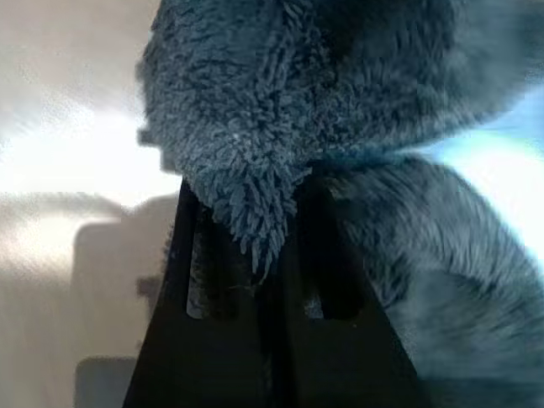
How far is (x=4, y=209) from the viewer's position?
15.8cm

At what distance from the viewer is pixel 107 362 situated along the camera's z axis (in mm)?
161

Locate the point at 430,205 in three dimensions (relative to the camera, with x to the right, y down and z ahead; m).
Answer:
(0.036, 0.000, 0.131)

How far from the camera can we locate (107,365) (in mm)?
161

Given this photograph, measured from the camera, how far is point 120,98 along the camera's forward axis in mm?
169

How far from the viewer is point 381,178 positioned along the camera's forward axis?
131 millimetres

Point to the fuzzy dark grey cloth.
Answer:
[319,38]

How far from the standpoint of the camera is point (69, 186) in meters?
0.162

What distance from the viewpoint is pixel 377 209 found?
12.9 cm

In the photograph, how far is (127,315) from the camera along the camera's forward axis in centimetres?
16.4
